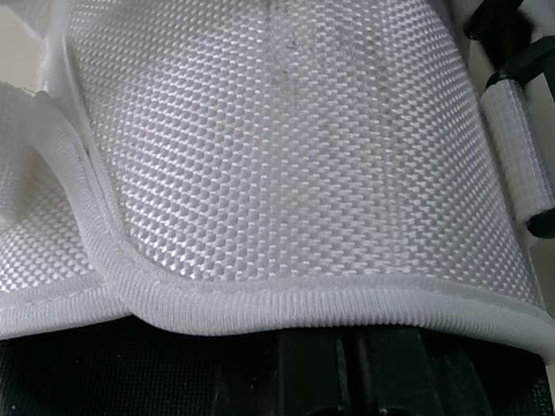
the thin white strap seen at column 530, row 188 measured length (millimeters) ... 26
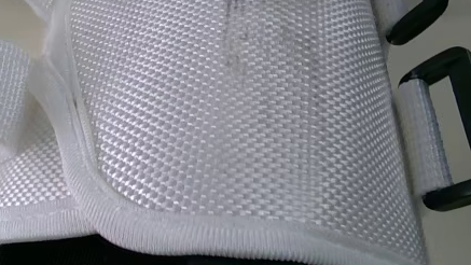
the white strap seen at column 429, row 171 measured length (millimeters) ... 28
